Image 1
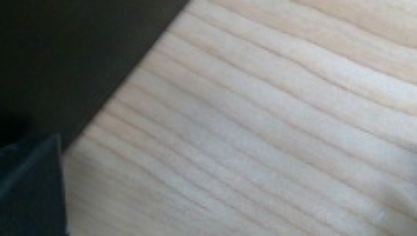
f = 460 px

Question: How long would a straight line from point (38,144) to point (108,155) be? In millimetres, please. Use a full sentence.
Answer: In the real scene, point (38,144) and point (108,155) are separated by 32 millimetres, point to point.

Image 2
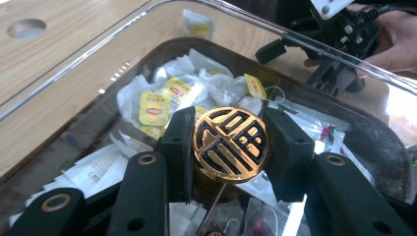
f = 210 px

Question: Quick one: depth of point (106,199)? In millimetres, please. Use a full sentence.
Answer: The picture puts point (106,199) at a depth of 67 millimetres.

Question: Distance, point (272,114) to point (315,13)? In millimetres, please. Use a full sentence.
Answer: A straight line from point (272,114) to point (315,13) would be 197 millimetres long.

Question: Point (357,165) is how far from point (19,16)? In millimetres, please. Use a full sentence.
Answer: The actual distance between point (19,16) and point (357,165) is close to 489 millimetres.

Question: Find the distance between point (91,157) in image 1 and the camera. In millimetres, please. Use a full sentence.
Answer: The camera is separated from point (91,157) in image 1 by 109 millimetres.

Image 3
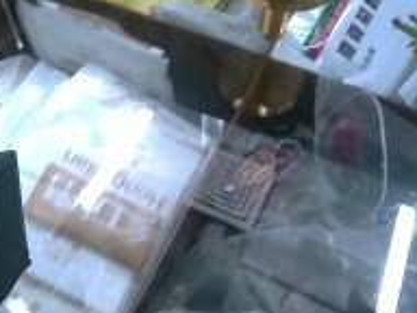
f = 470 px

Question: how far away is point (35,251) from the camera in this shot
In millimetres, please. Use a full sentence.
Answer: The camera is separated from point (35,251) by 148 millimetres.

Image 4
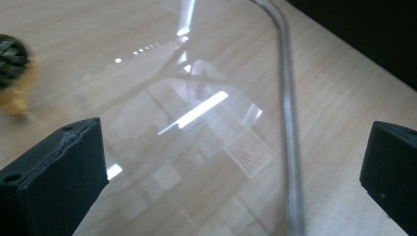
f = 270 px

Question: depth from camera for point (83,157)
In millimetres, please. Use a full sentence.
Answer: Measured from the camera, point (83,157) is 72 millimetres away.

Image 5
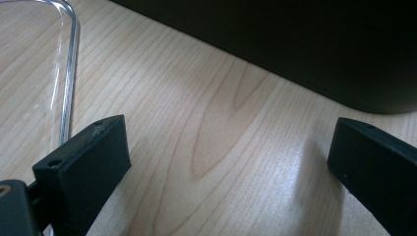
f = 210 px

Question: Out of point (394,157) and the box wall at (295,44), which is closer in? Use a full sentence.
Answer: When point (394,157) and the box wall at (295,44) are compared by distance to the camera, the closer is point (394,157).

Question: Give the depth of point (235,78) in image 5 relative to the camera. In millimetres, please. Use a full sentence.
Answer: By my estimate, point (235,78) in image 5 is 115 millimetres from the camera.

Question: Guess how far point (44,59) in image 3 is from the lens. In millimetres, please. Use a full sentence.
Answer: The range from the camera to point (44,59) in image 3 is 206 millimetres.

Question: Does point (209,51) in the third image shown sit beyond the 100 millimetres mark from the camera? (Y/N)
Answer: Y

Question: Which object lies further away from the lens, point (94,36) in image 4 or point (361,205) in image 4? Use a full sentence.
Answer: When point (94,36) in image 4 and point (361,205) in image 4 are compared by camera distance, the farther is point (94,36) in image 4.

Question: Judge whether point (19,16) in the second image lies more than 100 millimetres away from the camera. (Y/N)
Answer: Y

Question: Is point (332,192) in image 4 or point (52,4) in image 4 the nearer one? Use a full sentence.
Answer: Of point (332,192) in image 4 and point (52,4) in image 4, the shallower in depth is point (332,192) in image 4.

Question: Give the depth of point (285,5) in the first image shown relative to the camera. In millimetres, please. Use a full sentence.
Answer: The z-distance from the camera to point (285,5) in the first image shown is 134 millimetres.

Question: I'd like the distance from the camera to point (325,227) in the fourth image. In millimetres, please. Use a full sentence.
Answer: The distance between the lens and point (325,227) in the fourth image is 112 millimetres.

